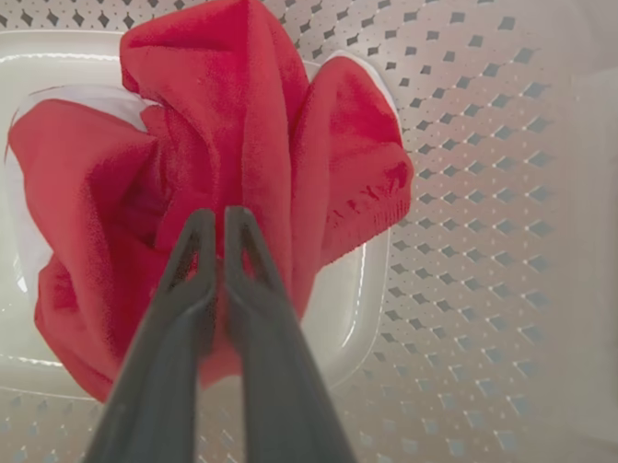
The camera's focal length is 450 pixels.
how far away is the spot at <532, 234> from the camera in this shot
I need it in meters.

0.194 m

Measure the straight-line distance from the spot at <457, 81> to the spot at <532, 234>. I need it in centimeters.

7.3 cm

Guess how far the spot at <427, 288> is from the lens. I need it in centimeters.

25.0 cm

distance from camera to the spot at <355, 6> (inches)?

7.7 in

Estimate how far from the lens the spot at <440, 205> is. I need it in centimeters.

24.2 cm

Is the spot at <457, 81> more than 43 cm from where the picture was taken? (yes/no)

no

